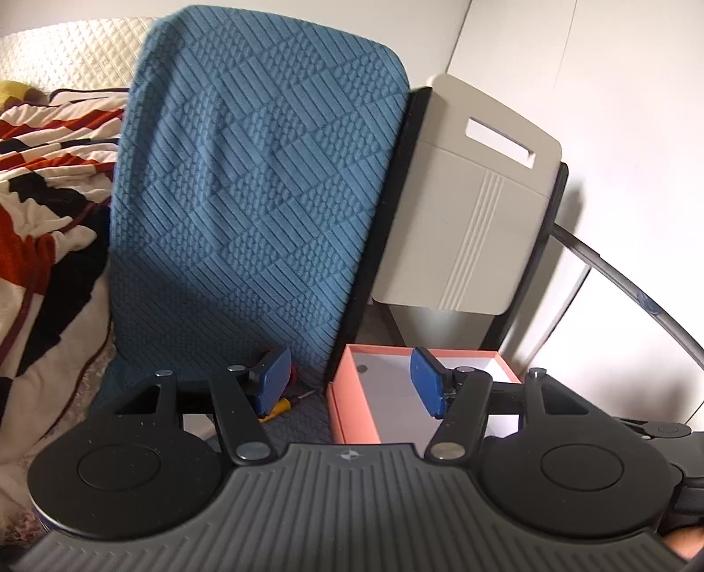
Let me know how far beyond point x=320, y=62 point x=109, y=146 sits along the viewing direction. Give it in centimetres. Reply in plain English.
Taking point x=320, y=62 as the reference, point x=109, y=146 is farther away by 22.2 centimetres.

Tell me the distance from the camera to point x=273, y=57. Give it in centimetres. Reply in plain English.
In camera coordinates, point x=273, y=57 has a depth of 32.2 centimetres.

how far behind point x=188, y=390, depth-wise, is point x=267, y=232? Give it in centimetres. Reply in plain English.
In this image, point x=267, y=232 is behind point x=188, y=390 by roughly 32.6 centimetres.

i need the depth for point x=379, y=93
Give it in centimetres. Reply in plain English.
The photo places point x=379, y=93 at a depth of 36.1 centimetres.

Please determine how far apart point x=379, y=93 and point x=320, y=62 are. Give it in centimetres. Reply in plain English.
Measured in 3D, the distance from point x=379, y=93 to point x=320, y=62 is 8.2 centimetres.

camera to point x=361, y=95 distance pls
Give it in centimetres. Reply in plain English.
The estimated depth of point x=361, y=95 from the camera is 36.0 centimetres.

